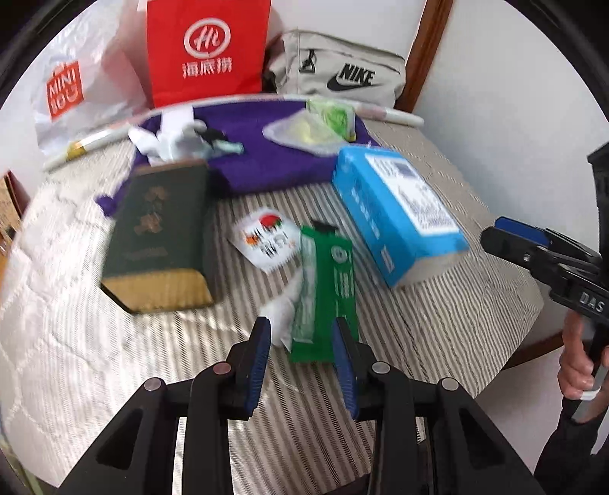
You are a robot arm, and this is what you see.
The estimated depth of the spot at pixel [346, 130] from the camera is 292 mm.
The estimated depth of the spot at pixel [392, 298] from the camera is 210 mm.
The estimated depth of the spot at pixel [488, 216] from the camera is 351 mm.
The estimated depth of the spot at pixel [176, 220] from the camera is 140 mm.
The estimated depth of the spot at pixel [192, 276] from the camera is 133 mm.
